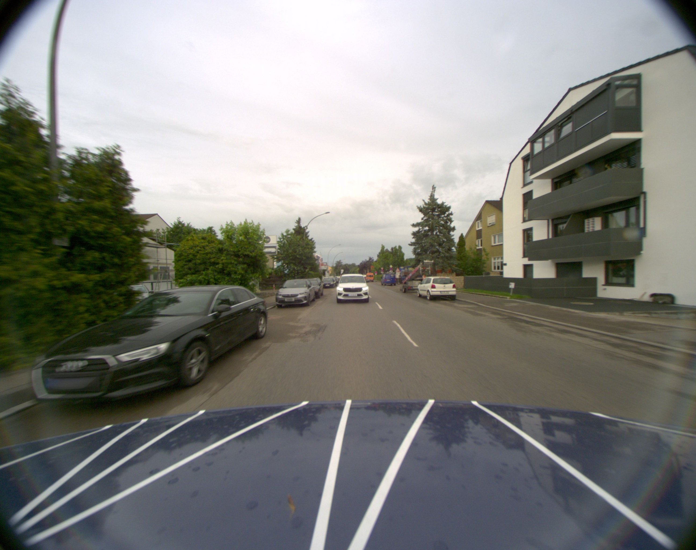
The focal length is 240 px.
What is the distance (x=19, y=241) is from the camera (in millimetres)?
4526

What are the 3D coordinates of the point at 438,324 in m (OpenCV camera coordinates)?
(3.04, 1.58, 8.34)

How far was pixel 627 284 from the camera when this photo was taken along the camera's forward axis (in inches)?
490

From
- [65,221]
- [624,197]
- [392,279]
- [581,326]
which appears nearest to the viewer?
[65,221]

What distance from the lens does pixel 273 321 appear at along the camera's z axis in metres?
9.32

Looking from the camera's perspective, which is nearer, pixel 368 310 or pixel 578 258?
pixel 368 310

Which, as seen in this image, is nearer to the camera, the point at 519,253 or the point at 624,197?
the point at 624,197

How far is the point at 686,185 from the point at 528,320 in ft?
30.1

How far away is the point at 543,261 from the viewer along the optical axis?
1619 cm

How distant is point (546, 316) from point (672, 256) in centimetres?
706

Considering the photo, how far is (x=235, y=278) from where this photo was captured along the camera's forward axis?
13296 millimetres

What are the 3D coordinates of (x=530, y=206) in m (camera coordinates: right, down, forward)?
(12.27, -4.85, 16.57)

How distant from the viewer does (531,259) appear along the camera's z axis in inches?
653

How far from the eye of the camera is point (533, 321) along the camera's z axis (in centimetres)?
859

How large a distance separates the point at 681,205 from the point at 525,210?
9418 millimetres

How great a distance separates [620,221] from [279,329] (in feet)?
59.2

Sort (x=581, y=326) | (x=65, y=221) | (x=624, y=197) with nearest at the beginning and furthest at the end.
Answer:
(x=65, y=221) < (x=581, y=326) < (x=624, y=197)

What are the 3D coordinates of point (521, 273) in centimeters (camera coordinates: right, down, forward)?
(1396, -31, 1978)

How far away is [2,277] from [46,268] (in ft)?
1.75

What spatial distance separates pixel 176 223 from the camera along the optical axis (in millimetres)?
31539

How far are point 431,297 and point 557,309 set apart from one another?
5.92 metres

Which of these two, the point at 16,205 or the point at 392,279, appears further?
the point at 392,279

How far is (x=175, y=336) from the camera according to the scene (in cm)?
341
